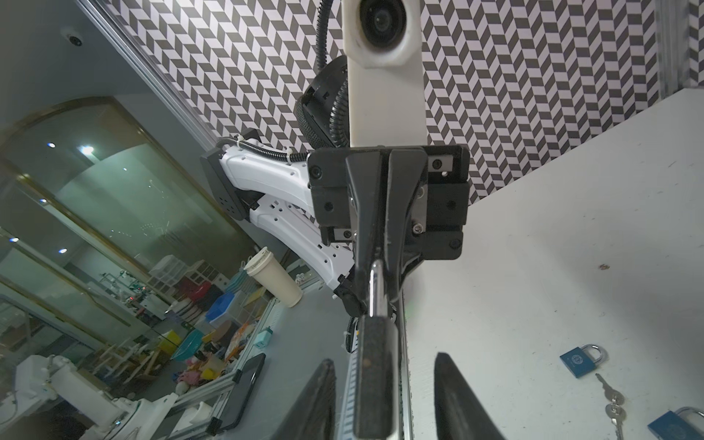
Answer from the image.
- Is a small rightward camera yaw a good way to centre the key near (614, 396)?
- yes
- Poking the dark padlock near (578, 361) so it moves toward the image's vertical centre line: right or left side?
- right
